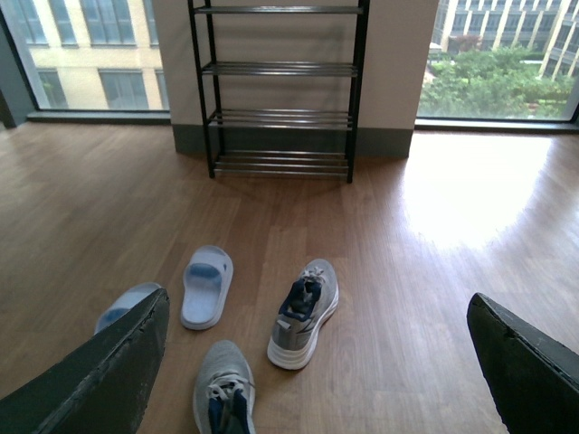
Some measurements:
1. Camera-to-point at column 292, row 216 range? (in cm) No need to be exact. Don't use digits.
one hundred six centimetres
2. How far off is the point at column 541, row 246 from the point at column 389, row 191? (in cm) No need to be exact. Don't use digits.
forty-five centimetres
3. Which is more close to camera, the point at column 100, row 228 or the point at column 403, row 323?
the point at column 403, row 323
